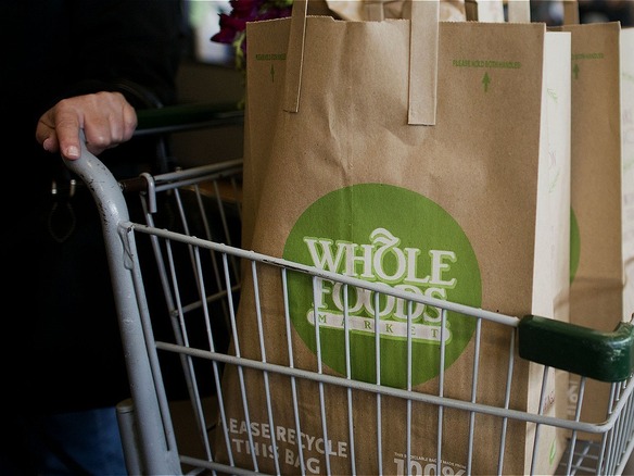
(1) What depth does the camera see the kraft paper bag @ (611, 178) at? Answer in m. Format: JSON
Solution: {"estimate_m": 1.009}
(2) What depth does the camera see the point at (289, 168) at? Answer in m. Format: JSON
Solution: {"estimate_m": 0.895}
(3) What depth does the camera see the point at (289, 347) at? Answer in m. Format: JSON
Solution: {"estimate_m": 0.912}
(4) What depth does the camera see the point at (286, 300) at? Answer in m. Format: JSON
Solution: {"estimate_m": 0.901}
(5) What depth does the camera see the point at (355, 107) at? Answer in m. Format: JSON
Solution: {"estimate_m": 0.867}
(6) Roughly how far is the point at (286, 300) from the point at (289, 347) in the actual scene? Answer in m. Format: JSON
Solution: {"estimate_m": 0.042}
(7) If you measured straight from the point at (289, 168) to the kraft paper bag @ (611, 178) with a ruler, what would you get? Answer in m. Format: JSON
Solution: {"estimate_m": 0.311}
